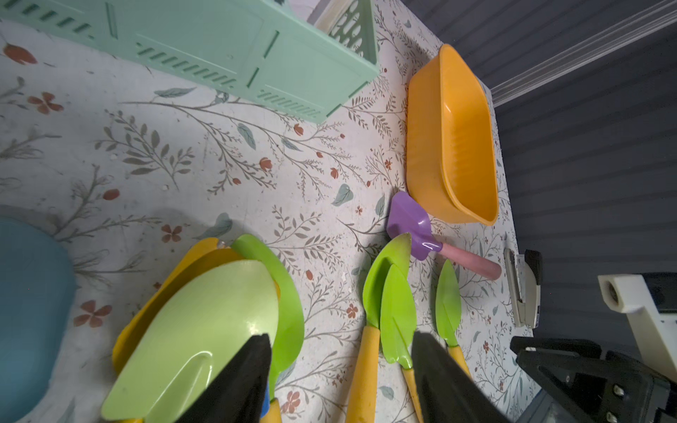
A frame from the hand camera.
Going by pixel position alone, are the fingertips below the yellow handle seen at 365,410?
No.
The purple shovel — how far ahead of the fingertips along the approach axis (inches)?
The purple shovel is 8.3 inches ahead.
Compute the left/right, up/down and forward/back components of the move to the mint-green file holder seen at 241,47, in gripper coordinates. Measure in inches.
Using the gripper's own axes, the move from the fingertips to the mint-green file holder seen at 241,47 is 2.5 inches left, 4.2 inches up and 4.7 inches forward.
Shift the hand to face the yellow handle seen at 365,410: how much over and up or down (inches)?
Move the gripper 0.9 inches right and 5.6 inches down.
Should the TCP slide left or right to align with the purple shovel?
Looks like right.
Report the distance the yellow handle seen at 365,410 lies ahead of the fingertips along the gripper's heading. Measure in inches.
1.8 inches or so.
